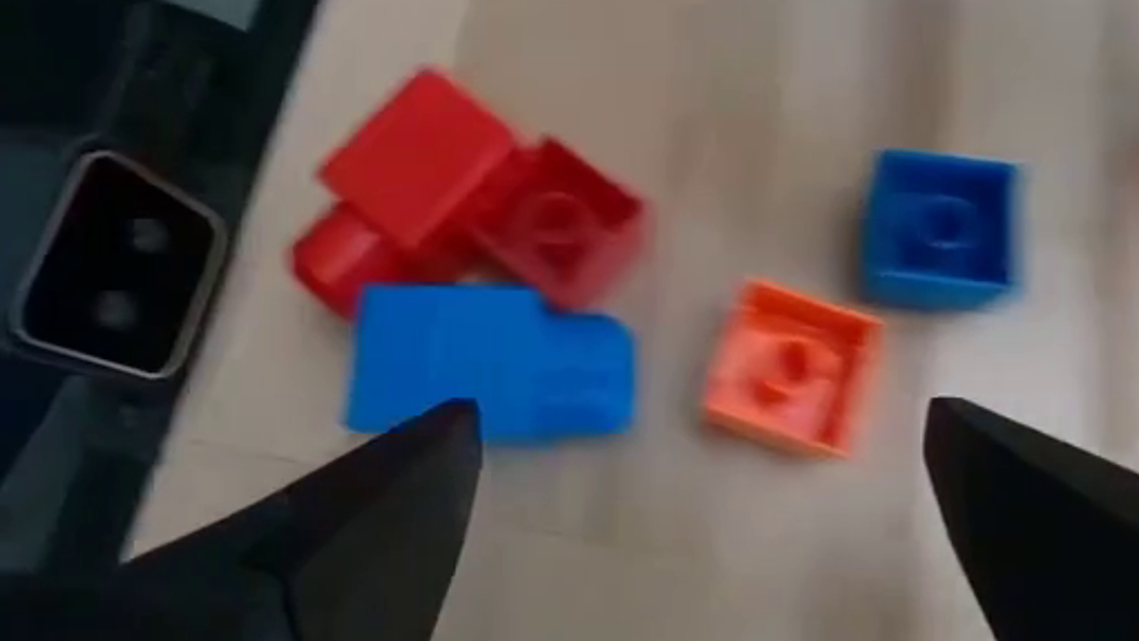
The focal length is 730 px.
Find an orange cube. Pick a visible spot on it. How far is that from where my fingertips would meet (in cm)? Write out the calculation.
Where the fingertips would meet: at (707, 425), depth ≈ 10.9 cm
Orange cube: at (791, 369), depth ≈ 16.0 cm
Ahead = object depth − fingertip depth = 16.0 − 10.9 = 5.1 cm
Right of the fingertips ≈ 2.4 cm
Down from the fingertips ≈ -0.4 cm
Straight-line distance = √(ahead² + right² + down²) = √(5.1² + 2.4² + (-0.4)²) = 5.7 cm
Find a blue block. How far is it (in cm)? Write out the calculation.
Position in the image: (490, 369)
Edges: (353, 353), (636, 374)
Size in the image = √((636 − 353)² + (374 − 353)²) = 284 px
Real size ≈ 6.0 cm
Distance = focal length × real size ÷ size in the image = 730 × 6.0 ÷ 284 = 15.4 cm
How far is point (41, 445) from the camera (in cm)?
17.6
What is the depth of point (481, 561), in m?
0.17
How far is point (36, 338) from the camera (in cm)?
14.3
